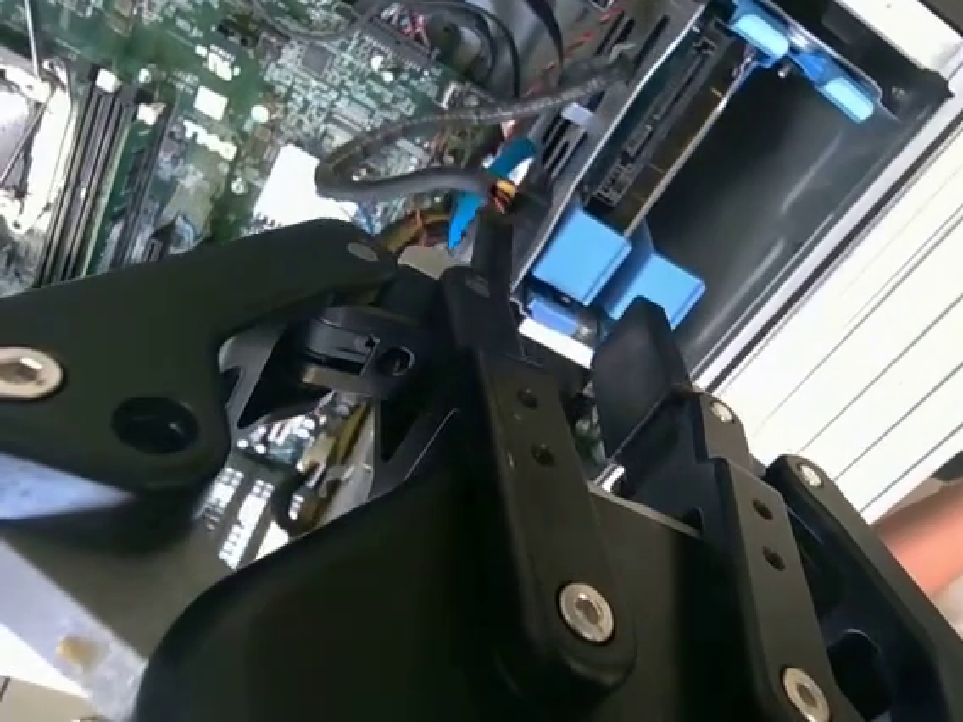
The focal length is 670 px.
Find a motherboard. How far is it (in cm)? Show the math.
Pixel: (141, 11)
Edge pixels: (68, 99), (462, 99)
Size in the image = 462 − 68 = 394 px
Actual size ≈ 18.9 cm
Depth = focal length × actual size / size in the image = 670 × 18.9 / 394 = 32.1 cm
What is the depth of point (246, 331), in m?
0.086
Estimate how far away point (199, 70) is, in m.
0.315
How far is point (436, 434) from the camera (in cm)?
9.9
